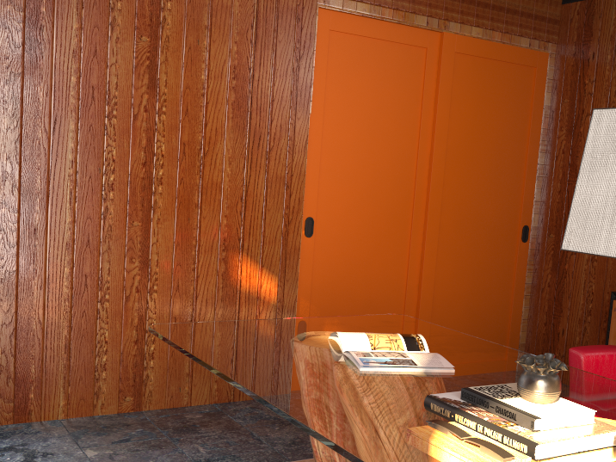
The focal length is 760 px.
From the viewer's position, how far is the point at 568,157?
188 inches

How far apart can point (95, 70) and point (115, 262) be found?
0.87 meters

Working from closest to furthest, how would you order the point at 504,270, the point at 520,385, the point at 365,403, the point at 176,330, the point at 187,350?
the point at 520,385 < the point at 365,403 < the point at 187,350 < the point at 176,330 < the point at 504,270

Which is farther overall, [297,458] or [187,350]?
[297,458]

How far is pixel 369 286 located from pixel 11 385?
199 cm

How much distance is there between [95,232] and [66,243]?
0.14 m

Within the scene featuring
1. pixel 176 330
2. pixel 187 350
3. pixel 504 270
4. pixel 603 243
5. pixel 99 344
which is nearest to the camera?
pixel 603 243

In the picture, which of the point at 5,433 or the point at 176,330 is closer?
the point at 176,330

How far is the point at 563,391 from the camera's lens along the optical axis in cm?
219

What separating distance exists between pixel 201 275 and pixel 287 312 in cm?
55

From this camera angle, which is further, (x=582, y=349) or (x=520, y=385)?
(x=582, y=349)

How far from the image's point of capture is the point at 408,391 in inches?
81.6

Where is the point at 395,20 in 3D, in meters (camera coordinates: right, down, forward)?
(0.48, -1.16, 4.25)

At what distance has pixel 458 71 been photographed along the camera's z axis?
452 cm

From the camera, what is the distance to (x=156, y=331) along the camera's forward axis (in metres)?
2.59

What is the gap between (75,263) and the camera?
136 inches

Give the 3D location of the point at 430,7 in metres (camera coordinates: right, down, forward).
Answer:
(0.69, -1.26, 4.34)

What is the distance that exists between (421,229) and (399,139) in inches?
21.5

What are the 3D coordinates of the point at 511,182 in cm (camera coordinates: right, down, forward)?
(128, -30, 483)

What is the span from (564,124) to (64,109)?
9.99 feet

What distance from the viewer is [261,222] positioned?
393 cm

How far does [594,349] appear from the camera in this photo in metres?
2.70

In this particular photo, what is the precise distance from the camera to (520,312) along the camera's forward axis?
4.98 meters
